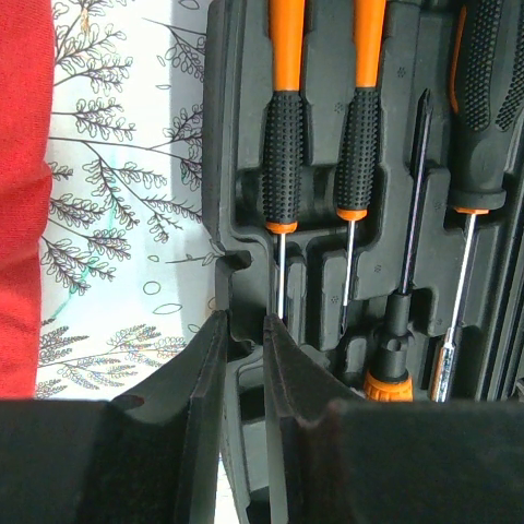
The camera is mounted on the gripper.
For someone facing the lens head-on, which arm, left or right, would have to reach across their body to touch the tool case @ column 499, row 366? Right.
In a top-bottom mirrored copy of this photo, which side shows the black ribbed handle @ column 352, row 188, left or right? Right.
To slide the black ribbed handle toward the centre of the photo, which side of it should I push, left or right? Right.
